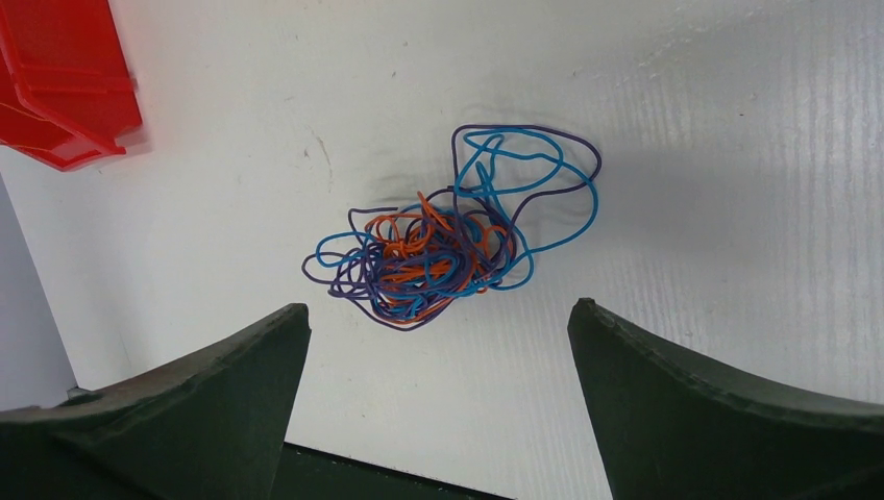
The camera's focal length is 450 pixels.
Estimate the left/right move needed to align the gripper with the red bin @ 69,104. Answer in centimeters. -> That's 28.4 cm left.
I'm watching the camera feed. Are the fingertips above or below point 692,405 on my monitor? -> The fingertips appear above point 692,405 in the image.
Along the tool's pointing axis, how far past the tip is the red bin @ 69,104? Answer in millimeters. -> About 223 mm.
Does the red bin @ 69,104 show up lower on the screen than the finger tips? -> No.
